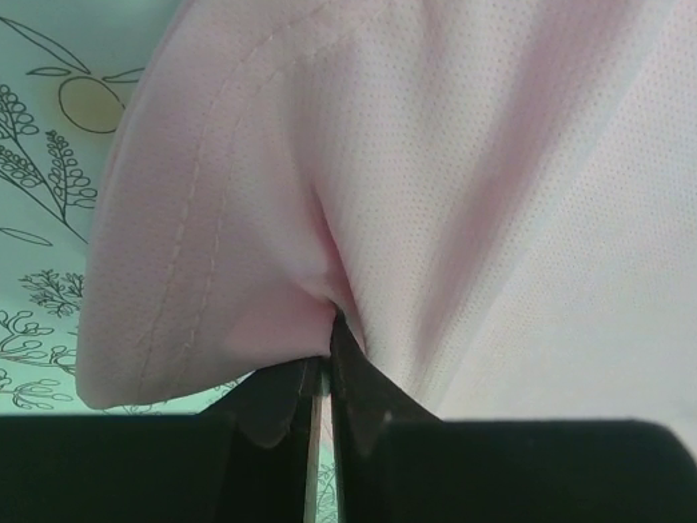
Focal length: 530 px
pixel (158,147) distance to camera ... 9.1 centimetres
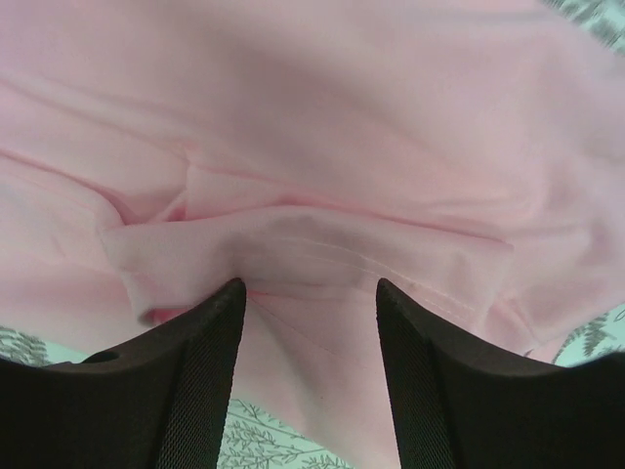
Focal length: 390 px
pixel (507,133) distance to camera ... 16.5 centimetres
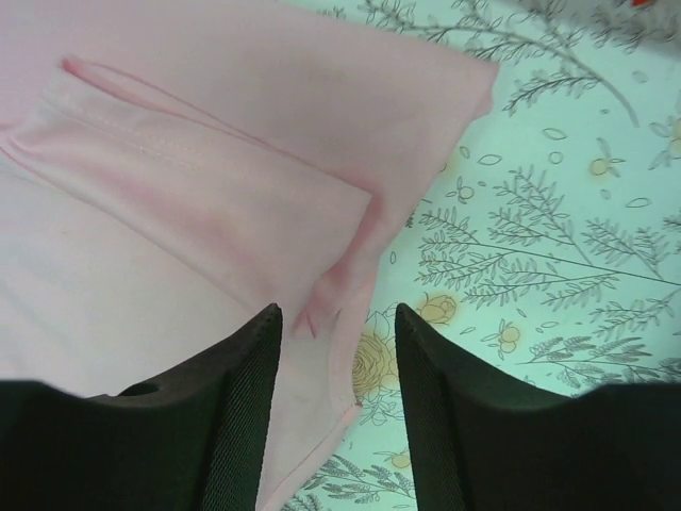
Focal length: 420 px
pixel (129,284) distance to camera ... 22.4 centimetres
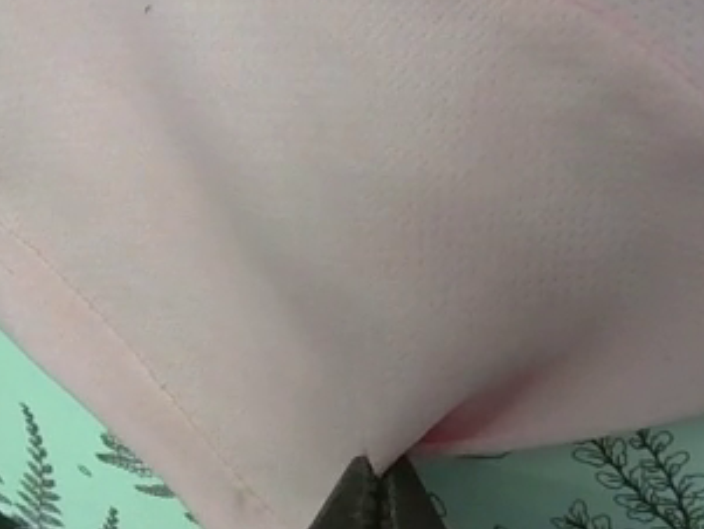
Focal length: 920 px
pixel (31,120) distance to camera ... 14.7 centimetres
